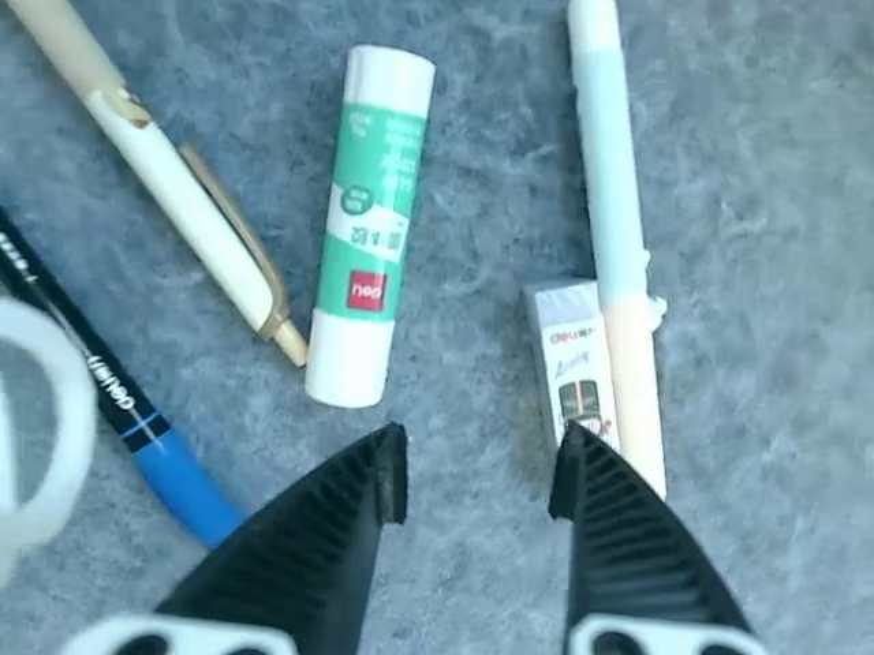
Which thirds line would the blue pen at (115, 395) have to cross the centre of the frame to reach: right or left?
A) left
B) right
B
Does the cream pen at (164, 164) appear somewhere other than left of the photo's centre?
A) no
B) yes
A
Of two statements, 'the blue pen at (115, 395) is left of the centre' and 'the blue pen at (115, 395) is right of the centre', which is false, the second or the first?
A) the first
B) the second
B
